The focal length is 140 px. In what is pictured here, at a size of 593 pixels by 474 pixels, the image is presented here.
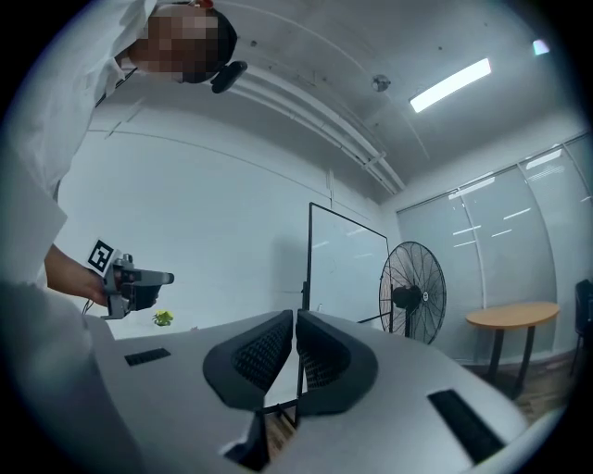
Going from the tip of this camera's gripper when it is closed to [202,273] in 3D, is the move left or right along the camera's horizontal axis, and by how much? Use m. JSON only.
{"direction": "left", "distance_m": 0.615}

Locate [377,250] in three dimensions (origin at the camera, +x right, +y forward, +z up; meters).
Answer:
(0.888, 1.427, -0.136)

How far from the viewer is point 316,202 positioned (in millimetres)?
1526

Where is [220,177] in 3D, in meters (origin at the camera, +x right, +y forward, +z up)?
(-0.637, 1.012, 0.502)

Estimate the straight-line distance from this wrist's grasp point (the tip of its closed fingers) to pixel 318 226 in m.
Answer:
0.935

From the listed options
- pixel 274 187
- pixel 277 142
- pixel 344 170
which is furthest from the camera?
pixel 344 170

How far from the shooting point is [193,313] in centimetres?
69.9

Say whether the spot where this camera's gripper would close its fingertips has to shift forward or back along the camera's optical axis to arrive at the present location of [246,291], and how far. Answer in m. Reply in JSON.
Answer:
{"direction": "forward", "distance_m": 0.815}

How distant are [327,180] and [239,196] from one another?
1210 mm

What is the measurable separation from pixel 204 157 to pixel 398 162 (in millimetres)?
3130

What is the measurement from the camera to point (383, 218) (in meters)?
2.375

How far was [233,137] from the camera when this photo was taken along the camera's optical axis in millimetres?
1170

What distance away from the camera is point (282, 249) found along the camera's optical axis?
1.156 meters

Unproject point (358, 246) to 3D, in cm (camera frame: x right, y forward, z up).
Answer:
(55.8, 122.7, -7.8)

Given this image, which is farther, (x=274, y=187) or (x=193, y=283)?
(x=274, y=187)

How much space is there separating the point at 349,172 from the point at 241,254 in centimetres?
218.7

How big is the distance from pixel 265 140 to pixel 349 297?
5.907 ft

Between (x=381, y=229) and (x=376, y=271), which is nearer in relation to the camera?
(x=376, y=271)

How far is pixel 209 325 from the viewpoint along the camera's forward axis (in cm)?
72.9

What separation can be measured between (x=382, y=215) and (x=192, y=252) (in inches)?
112.21

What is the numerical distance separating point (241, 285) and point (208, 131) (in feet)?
4.773

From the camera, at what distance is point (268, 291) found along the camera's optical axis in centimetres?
100.5

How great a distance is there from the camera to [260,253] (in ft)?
3.448

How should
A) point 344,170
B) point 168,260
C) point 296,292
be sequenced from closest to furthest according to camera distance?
point 168,260
point 296,292
point 344,170

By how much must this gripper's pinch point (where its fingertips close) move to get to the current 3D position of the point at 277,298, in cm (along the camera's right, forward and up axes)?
(-14.8, 92.0, -41.4)

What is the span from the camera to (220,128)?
111.0cm

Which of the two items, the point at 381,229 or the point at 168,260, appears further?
the point at 381,229
